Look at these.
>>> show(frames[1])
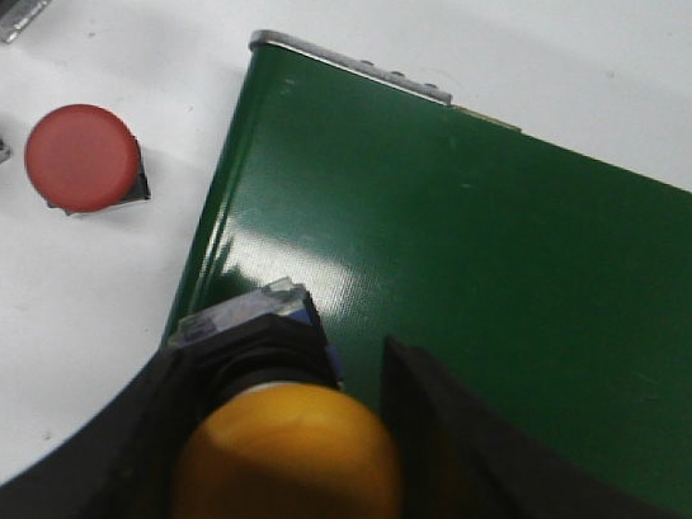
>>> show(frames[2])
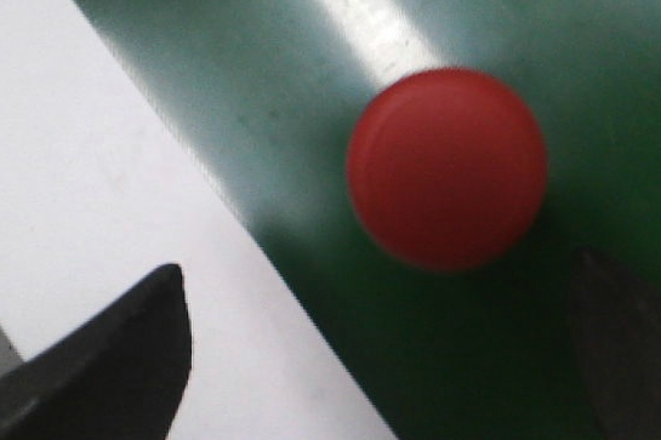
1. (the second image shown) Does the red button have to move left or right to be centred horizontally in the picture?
Left.
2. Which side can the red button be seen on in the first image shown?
Left.
